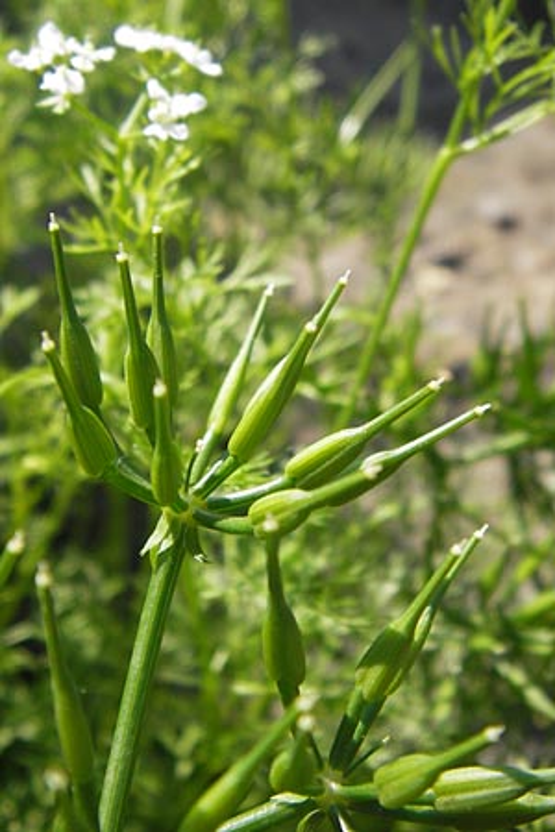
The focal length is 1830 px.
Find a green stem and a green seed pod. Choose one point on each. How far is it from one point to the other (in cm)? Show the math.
Green stem: pixel (406, 259), depth ≈ 12.3 cm
Green seed pod: pixel (394, 657), depth ≈ 9.0 cm
Difference across the image ≈ 2.3 cm
Depth difference = 12.3 − 9.0 = 3.3 cm
Total distance = √(difference across the image² + depth difference²) = √(2.3² + 3.3²) = 4.0 cm
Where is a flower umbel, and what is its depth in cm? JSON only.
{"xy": [167, 45], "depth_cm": 11.4}
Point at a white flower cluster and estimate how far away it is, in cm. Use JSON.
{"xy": [86, 58], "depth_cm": 11.1}
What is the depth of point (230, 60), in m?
0.156
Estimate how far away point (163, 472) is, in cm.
9.0
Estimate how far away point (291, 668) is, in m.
0.090
